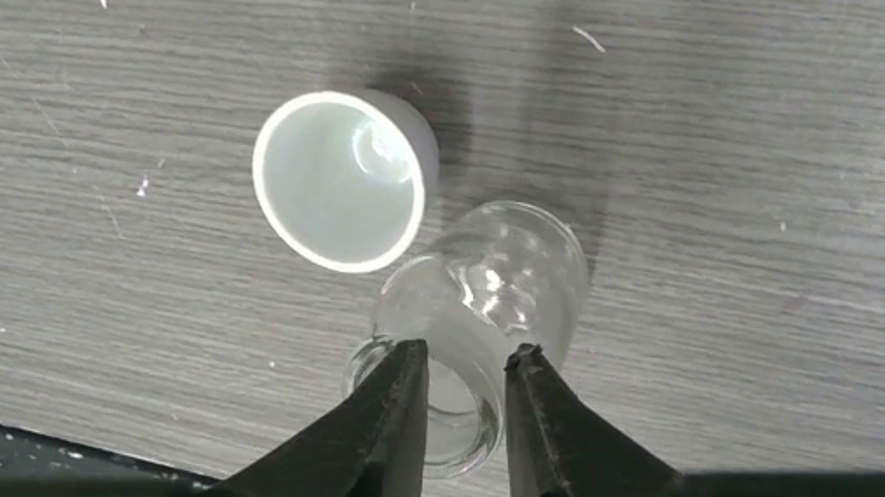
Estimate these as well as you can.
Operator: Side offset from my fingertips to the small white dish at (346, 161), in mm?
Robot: 31 mm to the left, approximately.
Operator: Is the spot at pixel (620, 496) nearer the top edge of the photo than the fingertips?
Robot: No.
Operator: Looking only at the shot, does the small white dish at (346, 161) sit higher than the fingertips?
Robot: Yes.
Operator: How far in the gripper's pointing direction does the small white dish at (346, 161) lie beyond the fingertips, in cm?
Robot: 6.6 cm.
